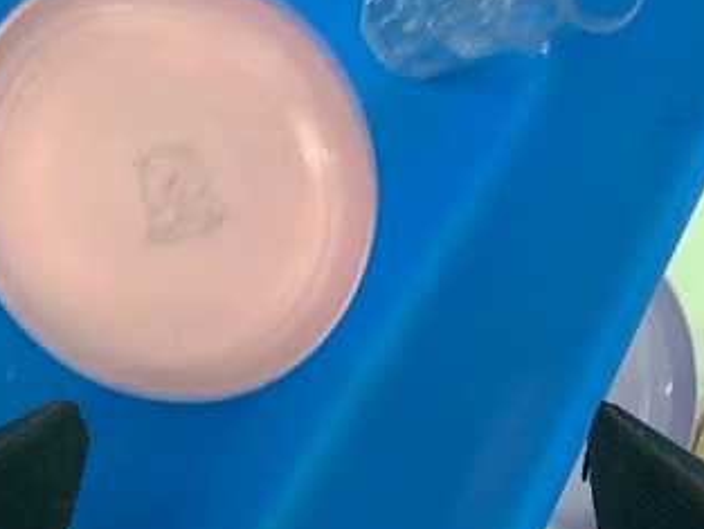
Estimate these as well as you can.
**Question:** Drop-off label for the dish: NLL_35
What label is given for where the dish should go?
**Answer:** The dish should go to NLL_35.

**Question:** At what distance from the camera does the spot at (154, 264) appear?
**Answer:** About 41.3 centimeters

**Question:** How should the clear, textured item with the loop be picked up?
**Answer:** Gently, with a light, steady grip.

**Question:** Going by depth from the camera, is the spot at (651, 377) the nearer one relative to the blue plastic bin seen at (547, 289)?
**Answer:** No

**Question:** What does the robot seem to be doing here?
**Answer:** Possibly moving dishes into or out of a bin.

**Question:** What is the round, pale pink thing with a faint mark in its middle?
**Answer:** It looks like a pink plate or shallow dish.

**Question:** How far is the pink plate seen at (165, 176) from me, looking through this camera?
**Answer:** About 42.1 centimeters

